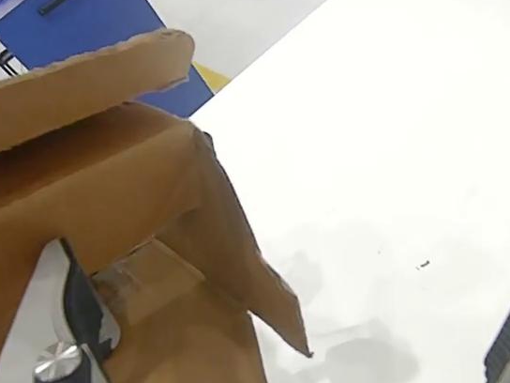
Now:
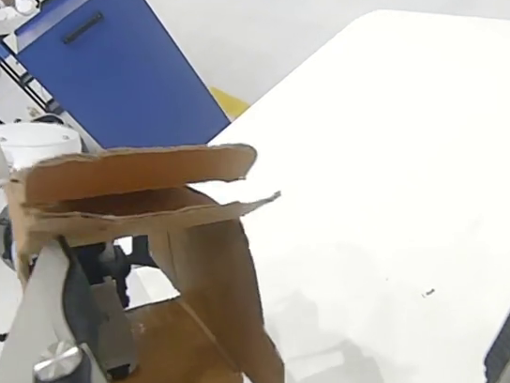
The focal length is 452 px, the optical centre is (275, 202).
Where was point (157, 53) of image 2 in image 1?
[139, 25]
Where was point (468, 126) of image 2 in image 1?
[464, 90]
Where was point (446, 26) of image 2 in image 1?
out of view
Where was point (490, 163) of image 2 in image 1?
[489, 129]
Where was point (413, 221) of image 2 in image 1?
[408, 190]
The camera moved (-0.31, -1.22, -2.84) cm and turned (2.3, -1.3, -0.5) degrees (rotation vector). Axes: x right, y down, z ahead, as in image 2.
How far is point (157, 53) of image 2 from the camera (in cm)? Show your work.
Match in image 1: (139, 25)
Lens distortion: small
Without the rotation = (139, 25) rotated by (-2.3, 1.3, 0.5) degrees = (153, 46)
Disparity in y = 46 - 53 = -7 px, too small to triangulate
Estimated depth ≈ 137.8 cm
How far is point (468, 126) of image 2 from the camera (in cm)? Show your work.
Match in image 1: (464, 90)
Lens distortion: small
Without the rotation = (464, 90) rotated by (-2.3, 1.3, 0.5) degrees = (475, 110)
Disparity in y = 110 - 126 = -16 px
Pixels from centre = 110 - 202 = -92 px
Depth = (focal length × move down - pixels from centre × move ahead) / disparity = (452 × (-1.22) - (-92) × (-2.84)) / (-16) = (-551.44 - 261.28) / (-16) = -812.72 / (-16) = 50.8 cm
